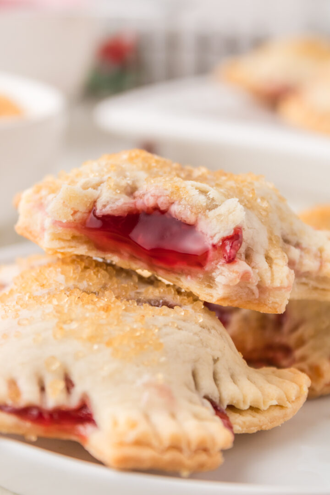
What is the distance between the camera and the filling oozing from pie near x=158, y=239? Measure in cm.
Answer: The camera sees the filling oozing from pie near x=158, y=239 at a depth of 25.5 cm.
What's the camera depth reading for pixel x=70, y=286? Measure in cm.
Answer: The camera sees pixel x=70, y=286 at a depth of 25.8 cm.
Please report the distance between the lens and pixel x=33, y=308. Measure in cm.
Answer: In camera coordinates, pixel x=33, y=308 has a depth of 24.5 cm.
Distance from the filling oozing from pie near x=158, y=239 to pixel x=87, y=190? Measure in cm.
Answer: The 3D distance between pixel x=87, y=190 and the filling oozing from pie near x=158, y=239 comes to 2.3 cm.
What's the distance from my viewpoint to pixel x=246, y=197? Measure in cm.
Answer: In camera coordinates, pixel x=246, y=197 has a depth of 26.0 cm.
